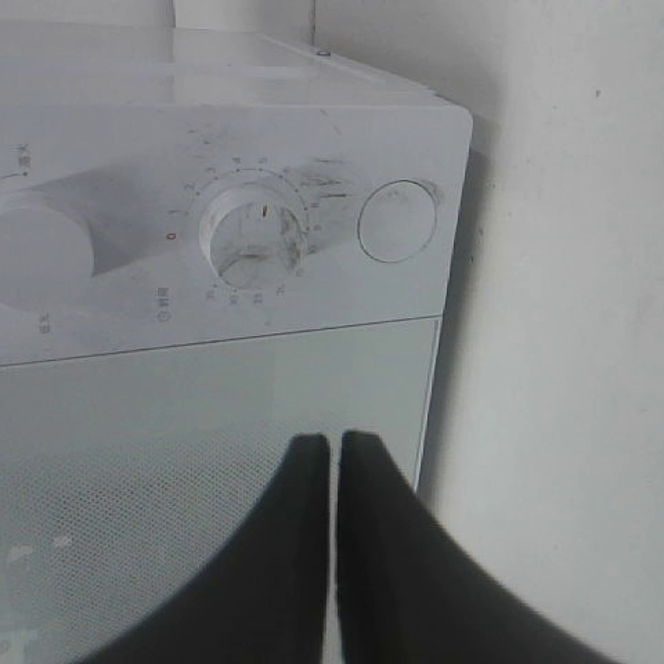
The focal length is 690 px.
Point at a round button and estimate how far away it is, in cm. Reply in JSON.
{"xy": [396, 224], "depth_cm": 28.3}
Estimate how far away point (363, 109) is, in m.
0.258
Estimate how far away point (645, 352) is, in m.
0.225
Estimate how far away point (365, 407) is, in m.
0.320
